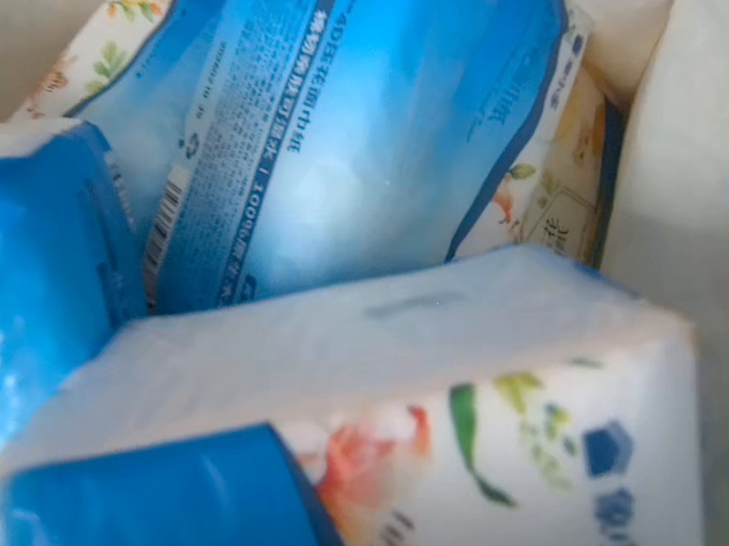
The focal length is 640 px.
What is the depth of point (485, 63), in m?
0.158
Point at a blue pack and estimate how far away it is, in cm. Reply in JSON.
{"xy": [394, 62], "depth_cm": 15.0}
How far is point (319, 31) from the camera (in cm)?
16.1
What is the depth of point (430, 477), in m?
0.077
